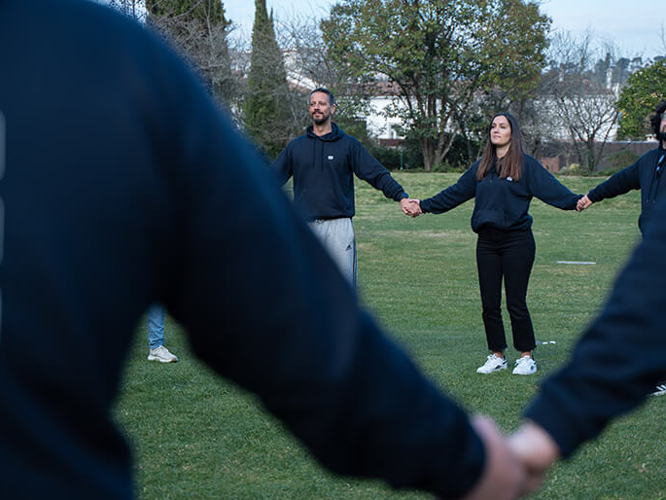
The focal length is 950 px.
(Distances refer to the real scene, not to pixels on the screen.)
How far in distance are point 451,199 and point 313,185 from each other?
145 centimetres

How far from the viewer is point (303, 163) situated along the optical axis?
32.6 ft

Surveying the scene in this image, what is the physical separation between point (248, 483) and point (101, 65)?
4.59 metres

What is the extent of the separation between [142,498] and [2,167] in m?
4.40

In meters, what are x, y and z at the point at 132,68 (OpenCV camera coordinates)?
(-0.26, -0.24, 1.25)

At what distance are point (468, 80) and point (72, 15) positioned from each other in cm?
4596

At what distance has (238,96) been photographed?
41.5m

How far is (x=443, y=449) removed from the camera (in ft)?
4.99

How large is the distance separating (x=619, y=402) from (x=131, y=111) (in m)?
1.01

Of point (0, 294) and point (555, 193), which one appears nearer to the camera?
point (0, 294)

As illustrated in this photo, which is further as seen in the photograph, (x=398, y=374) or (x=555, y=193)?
(x=555, y=193)

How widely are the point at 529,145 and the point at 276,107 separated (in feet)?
48.3

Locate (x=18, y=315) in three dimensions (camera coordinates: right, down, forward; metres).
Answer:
(-0.39, 0.08, 1.19)

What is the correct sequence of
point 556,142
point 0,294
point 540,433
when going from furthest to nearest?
1. point 556,142
2. point 540,433
3. point 0,294

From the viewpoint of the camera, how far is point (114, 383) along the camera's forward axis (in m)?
1.31

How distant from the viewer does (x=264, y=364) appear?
1385 mm

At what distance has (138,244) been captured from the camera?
1.27 meters

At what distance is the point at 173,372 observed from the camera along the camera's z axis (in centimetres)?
844

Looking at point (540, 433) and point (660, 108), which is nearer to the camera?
point (540, 433)

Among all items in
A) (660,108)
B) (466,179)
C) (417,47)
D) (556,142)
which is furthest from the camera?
(556,142)

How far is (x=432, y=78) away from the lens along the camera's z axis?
45.5 metres

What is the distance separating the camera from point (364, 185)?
3892 centimetres

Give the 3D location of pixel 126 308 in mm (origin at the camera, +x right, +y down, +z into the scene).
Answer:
(-277, 79, 1289)
